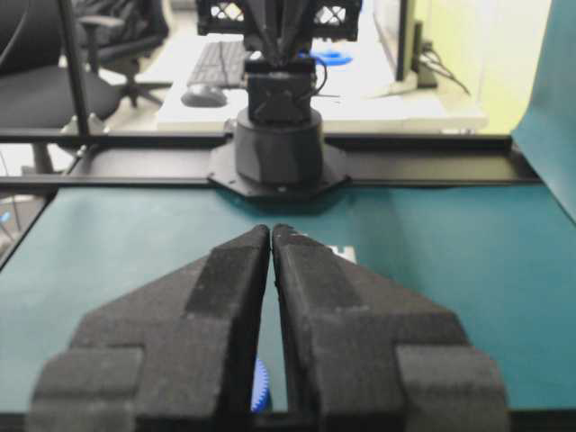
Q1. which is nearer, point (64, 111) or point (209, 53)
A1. point (209, 53)

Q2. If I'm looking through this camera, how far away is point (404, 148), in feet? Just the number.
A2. 2.8

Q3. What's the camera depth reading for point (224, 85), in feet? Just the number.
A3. 3.8

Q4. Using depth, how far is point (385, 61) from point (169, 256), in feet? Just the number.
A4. 2.9

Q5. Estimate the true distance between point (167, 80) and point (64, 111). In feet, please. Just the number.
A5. 4.8

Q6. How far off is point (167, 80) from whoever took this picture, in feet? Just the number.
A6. 10.1

